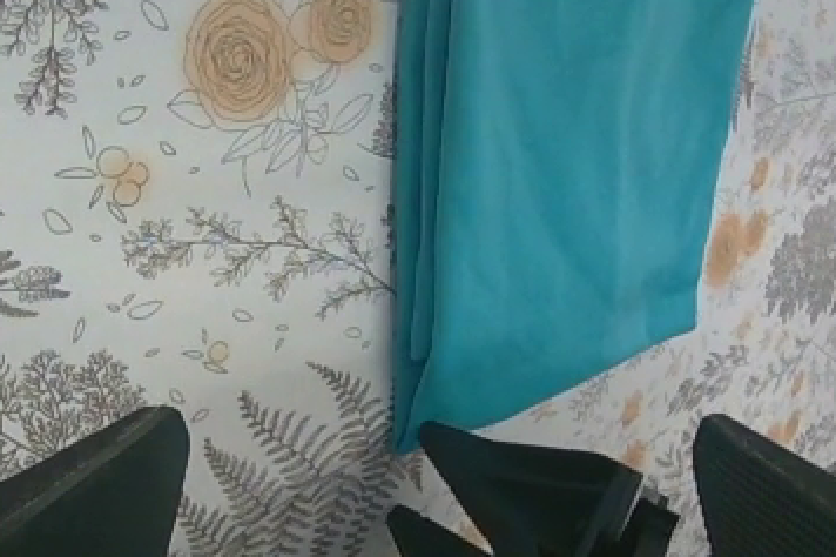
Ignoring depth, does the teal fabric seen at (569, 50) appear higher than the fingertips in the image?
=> yes
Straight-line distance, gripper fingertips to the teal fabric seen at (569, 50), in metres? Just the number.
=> 0.253
